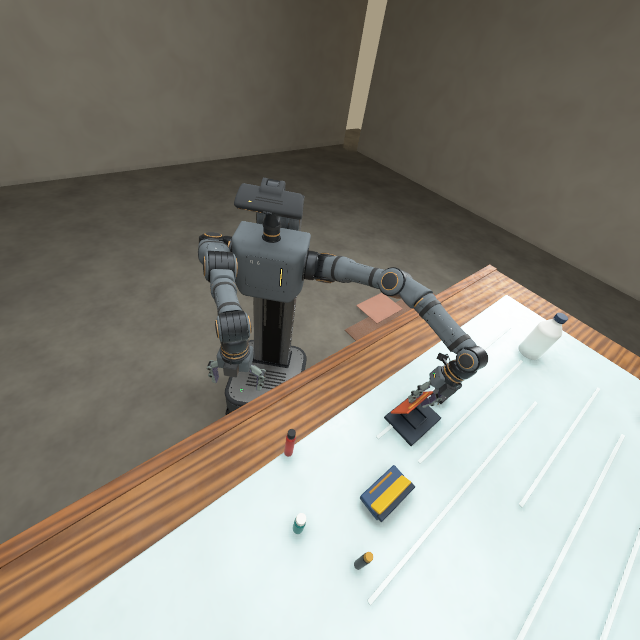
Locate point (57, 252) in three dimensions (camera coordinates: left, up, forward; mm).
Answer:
(2207, 568, 2707)

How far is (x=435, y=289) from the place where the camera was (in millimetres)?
3075

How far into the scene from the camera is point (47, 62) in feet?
9.727

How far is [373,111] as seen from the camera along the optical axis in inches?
198.44

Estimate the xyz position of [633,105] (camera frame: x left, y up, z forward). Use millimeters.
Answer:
(-2873, 1965, 2949)

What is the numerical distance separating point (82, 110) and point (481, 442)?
4.530 meters

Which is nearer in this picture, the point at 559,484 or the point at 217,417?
the point at 559,484

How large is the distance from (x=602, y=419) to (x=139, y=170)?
480.8cm

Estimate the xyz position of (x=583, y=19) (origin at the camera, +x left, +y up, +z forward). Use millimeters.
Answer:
(-2446, 2790, 2988)

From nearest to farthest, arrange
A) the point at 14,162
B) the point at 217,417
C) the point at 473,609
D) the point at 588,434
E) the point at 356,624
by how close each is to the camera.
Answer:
the point at 356,624, the point at 473,609, the point at 588,434, the point at 217,417, the point at 14,162

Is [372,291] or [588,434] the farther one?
[372,291]

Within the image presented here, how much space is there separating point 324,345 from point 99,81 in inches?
140.25

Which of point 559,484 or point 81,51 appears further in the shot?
point 81,51

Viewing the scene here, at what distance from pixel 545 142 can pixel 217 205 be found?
3.695m

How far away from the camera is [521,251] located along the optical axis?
3.846m

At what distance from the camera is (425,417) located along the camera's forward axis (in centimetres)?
106.8

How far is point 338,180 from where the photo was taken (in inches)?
180.26

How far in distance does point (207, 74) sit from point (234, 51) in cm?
43.0

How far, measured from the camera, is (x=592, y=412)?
1203mm

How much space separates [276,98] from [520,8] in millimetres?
2920

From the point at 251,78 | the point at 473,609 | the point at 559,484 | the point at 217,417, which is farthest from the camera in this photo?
the point at 251,78

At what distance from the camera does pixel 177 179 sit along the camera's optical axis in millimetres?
3925

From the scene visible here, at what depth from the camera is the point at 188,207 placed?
3503 mm
